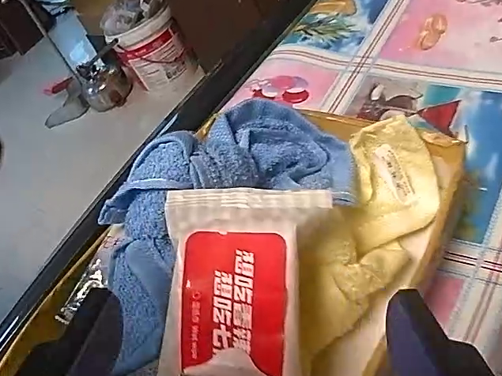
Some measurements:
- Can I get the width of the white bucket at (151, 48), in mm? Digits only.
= 252
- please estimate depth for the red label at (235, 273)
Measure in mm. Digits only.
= 180
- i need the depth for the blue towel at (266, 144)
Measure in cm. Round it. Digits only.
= 28
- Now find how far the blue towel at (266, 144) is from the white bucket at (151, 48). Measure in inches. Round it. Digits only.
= 67
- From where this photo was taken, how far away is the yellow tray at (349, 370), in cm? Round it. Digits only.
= 21
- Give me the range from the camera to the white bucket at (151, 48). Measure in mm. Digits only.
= 1874
